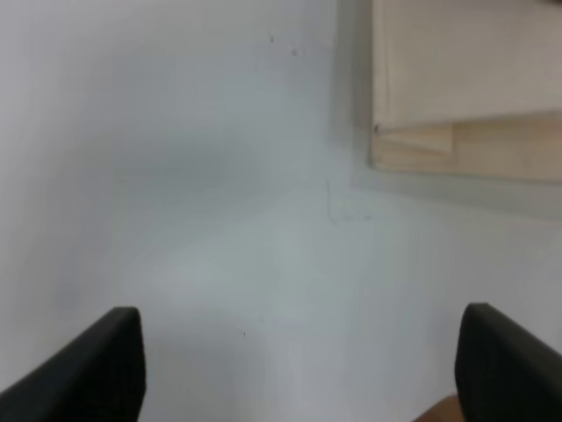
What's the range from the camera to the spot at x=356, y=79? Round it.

Around 44 cm

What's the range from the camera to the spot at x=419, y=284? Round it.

Around 37 cm

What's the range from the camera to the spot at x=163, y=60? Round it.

Around 44 cm

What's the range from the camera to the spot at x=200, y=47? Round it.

Around 45 cm

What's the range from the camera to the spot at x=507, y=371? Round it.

Around 10 cm

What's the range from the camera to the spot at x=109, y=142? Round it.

Around 41 cm

